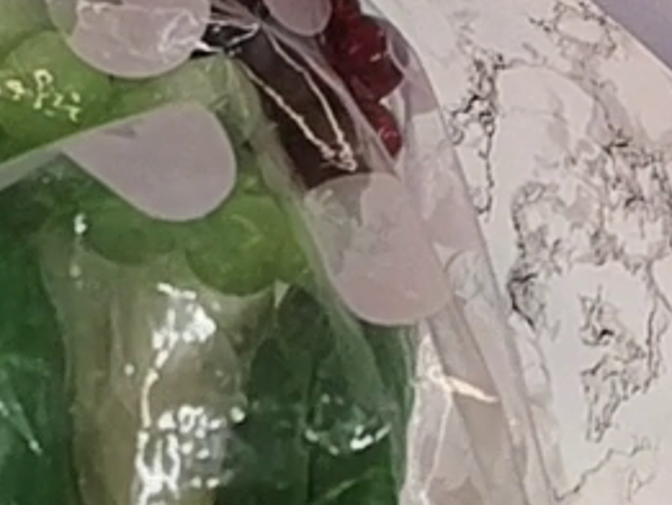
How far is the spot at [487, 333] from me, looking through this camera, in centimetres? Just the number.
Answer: 28
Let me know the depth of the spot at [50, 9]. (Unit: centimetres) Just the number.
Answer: 14
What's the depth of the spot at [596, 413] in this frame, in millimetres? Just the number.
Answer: 285
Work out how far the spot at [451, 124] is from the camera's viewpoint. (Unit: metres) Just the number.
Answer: 0.35
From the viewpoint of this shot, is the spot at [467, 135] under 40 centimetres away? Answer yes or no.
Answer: Yes.
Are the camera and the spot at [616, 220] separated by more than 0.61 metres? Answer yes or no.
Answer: No.
